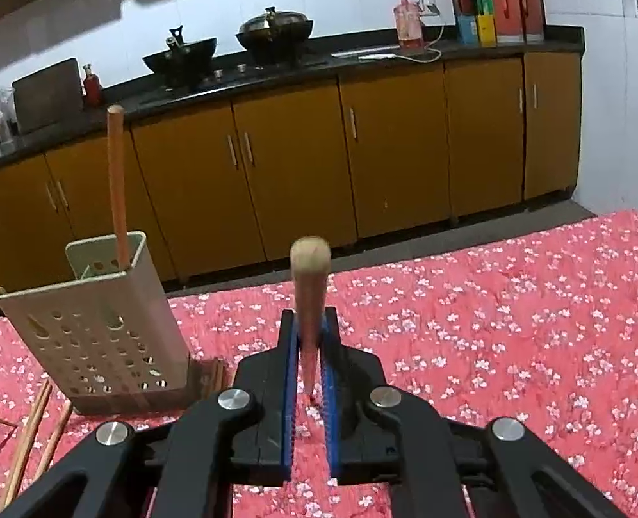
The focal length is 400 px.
The point at (397, 384) and the point at (27, 198): which one is nearer to the camera? the point at (397, 384)
How far away does the point at (278, 227) sit from the point where this was shot? (Unit: meters) approx. 1.53 m
If I'm looking through this camera, how far away is the point at (368, 166)? (Unit: meters) approx. 1.45 m
Depth ordering question: the point at (572, 112) in front of the point at (496, 333) relative to the camera? no
